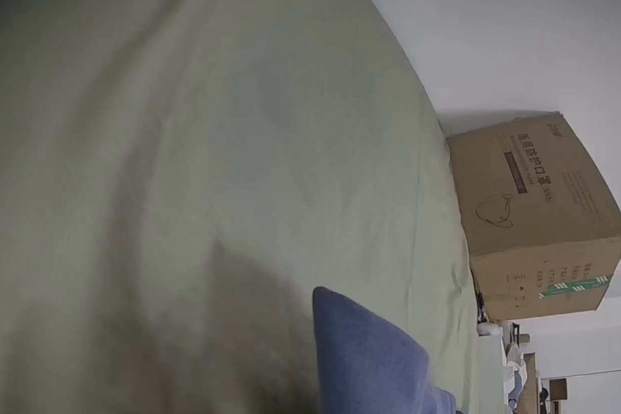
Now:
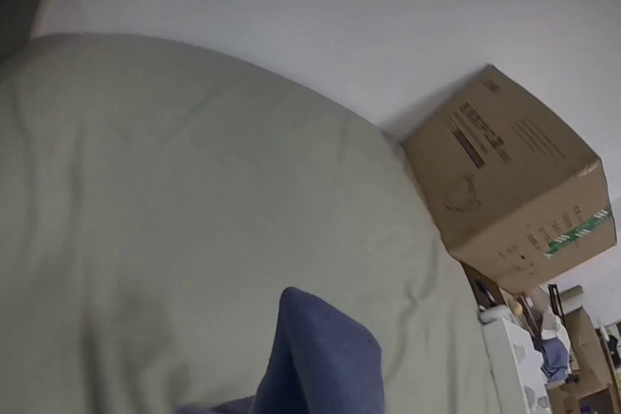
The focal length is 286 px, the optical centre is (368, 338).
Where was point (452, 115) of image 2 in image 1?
[508, 137]
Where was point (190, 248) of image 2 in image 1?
[322, 98]
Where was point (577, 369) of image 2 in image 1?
[517, 407]
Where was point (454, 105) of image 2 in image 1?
[512, 130]
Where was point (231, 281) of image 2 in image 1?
[354, 165]
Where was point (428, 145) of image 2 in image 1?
[474, 154]
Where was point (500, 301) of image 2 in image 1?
[489, 320]
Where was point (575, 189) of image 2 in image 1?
[596, 250]
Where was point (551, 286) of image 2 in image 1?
[515, 325]
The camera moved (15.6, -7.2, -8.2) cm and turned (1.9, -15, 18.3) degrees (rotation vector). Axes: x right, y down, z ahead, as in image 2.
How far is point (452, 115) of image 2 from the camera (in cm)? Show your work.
In image 1: (508, 137)
Lens distortion: too large to triangulate
Estimated depth ≈ 78.7 cm
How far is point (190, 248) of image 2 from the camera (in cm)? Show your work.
In image 1: (322, 98)
Lens distortion: too large to triangulate
Estimated depth ≈ 27.7 cm
